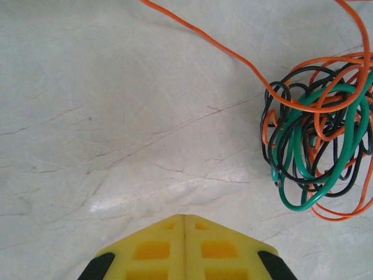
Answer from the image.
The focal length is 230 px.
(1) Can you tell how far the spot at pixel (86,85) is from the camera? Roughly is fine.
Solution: 4 inches, roughly.
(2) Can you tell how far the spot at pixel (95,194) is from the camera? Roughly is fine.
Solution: 5 inches, roughly.
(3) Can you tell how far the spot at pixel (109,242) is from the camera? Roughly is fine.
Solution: 5 inches, roughly.
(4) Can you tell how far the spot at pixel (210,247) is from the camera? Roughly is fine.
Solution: 3 inches, roughly.
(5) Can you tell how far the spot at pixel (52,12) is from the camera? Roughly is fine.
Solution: 4 inches, roughly.
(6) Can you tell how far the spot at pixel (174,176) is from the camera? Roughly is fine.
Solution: 5 inches, roughly.
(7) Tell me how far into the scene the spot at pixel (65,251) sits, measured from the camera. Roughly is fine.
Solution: It's 5 inches away.
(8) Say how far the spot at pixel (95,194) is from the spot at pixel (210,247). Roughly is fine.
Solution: Just about 3 inches.
